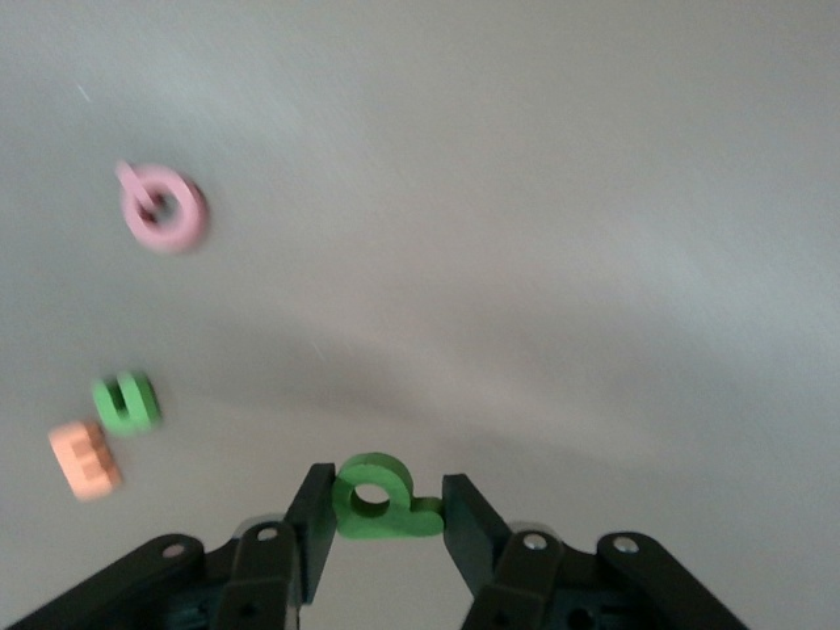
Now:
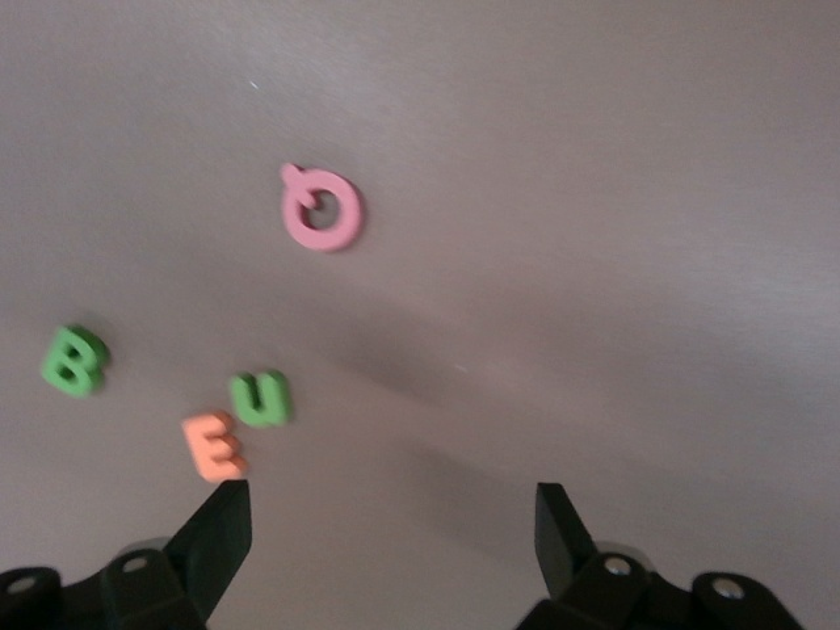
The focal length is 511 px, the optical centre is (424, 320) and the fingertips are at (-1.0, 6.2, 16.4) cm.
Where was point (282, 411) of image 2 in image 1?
[147, 415]
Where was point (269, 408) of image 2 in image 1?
[133, 412]
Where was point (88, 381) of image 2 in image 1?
out of view
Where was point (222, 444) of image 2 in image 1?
[94, 454]
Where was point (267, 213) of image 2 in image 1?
[105, 213]
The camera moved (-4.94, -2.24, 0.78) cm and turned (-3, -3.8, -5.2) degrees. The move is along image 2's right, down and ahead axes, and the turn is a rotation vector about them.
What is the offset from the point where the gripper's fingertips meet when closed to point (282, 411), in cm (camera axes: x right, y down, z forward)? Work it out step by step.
Same point in image 1: (147, 415)
Lens distortion: small
Without the rotation = (147, 415) rotated by (3, 3.8, 5.2) degrees = (185, 362)
Shift in x = 185 − 282 = -97 px
Pixels from centre = 185 − 424 = -239 px
Depth = (focal length × move right − pixels from centre × move ahead) / shift = (511 × (-4.94) − (-239) × 0.78) / (-97) = (-2524.34 − (-186.42)) / (-97) = -2337.92 / (-97) = 24.1 cm
Right of the camera = (x − centre x) × depth / focal length = (282 − 424) × 24.1 / 511 = -6.7 cm
Down from the camera = (y − centre y) × depth / focal length = (411 − 320) × 24.1 / 511 = 4.3 cm
From the fingertips = (right, down, depth) − fingertips = (-6.7, 4.3, 24.1) − (-1.0, 6.2, 16.4) = (-5.7, -1.9, 7.7) cm
Between the fingers? no
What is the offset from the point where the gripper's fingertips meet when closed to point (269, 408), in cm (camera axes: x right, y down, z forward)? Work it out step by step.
Same point in image 1: (133, 412)
Lens distortion: small
Without the rotation = (133, 412) rotated by (3, 3.8, 5.2) degrees = (172, 358)
Shift in x = 172 − 269 = -97 px
Pixels from centre = 172 − 424 = -252 px
Depth = (focal length × move right − pixels from centre × move ahead) / shift = (511 × (-4.94) − (-252) × 0.78) / (-97) = (-2524.34 − (-196.56)) / (-97) = -2327.78 / (-97) = 24.0 cm
Right of the camera = (x − centre x) × depth / focal length = (269 − 424) × 24.0 / 511 = -7.3 cm
Down from the camera = (y − centre y) × depth / focal length = (408 − 320) × 24.0 / 511 = 4.1 cm
From the fingertips = (right, down, depth) − fingertips = (-7.3, 4.1, 24.0) − (-1.0, 6.2, 16.4) = (-6.3, -2.1, 7.6) cm
Between the fingers? no
